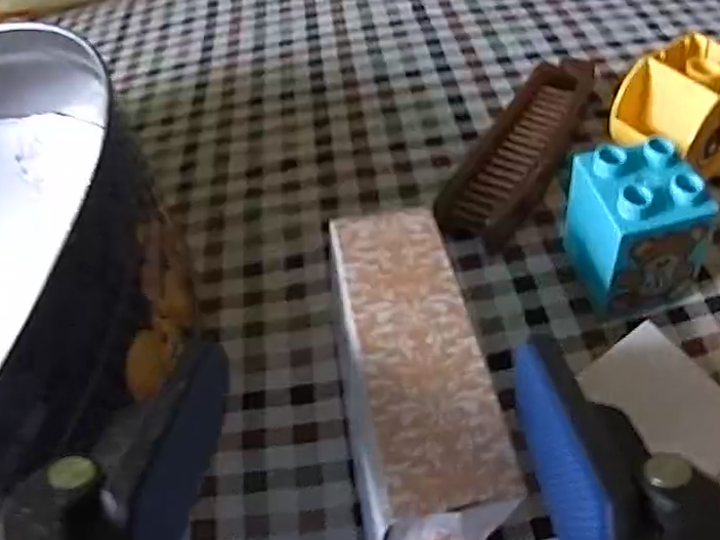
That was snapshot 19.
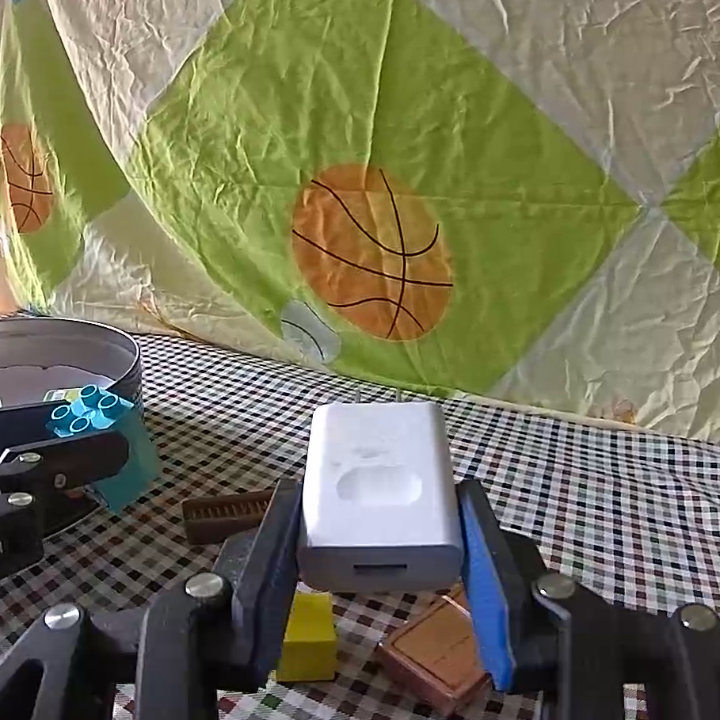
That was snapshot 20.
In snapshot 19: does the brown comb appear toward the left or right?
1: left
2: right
2
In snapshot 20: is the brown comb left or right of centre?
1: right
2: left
2
